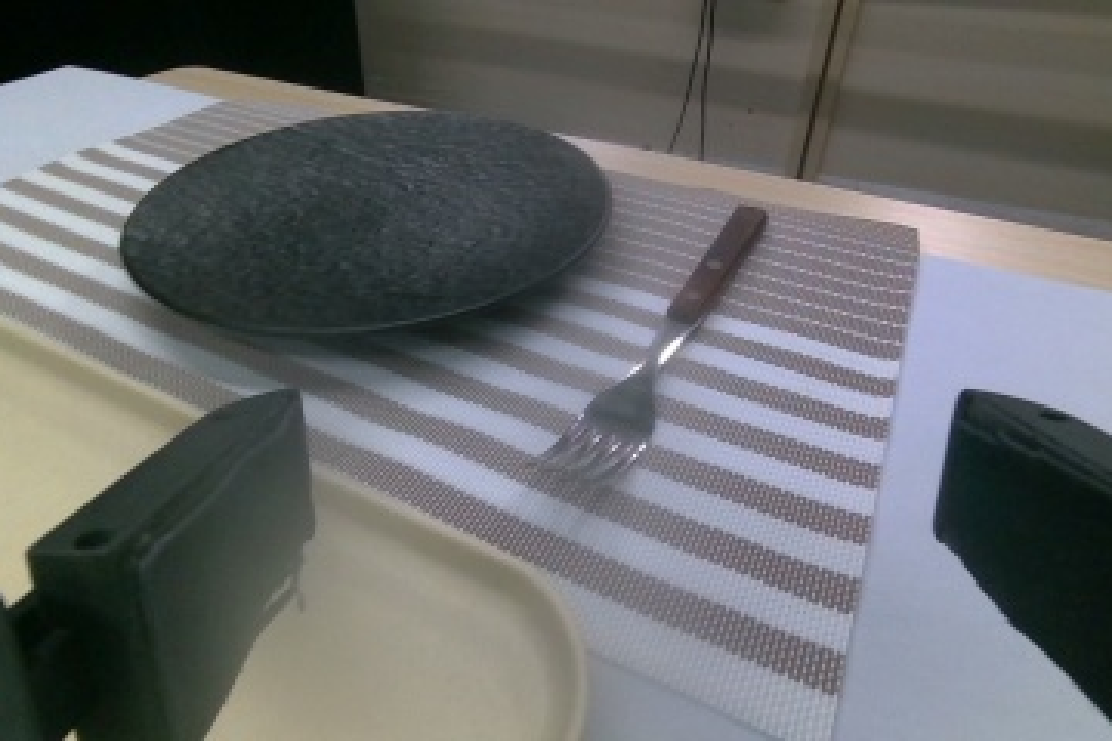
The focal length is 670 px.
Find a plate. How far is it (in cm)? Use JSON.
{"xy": [369, 223], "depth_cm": 31.2}
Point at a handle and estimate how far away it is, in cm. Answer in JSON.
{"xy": [690, 304], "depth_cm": 25.9}
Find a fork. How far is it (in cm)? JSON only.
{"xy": [600, 446], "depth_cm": 21.2}
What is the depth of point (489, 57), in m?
1.452
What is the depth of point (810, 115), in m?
1.332
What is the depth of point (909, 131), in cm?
127.7
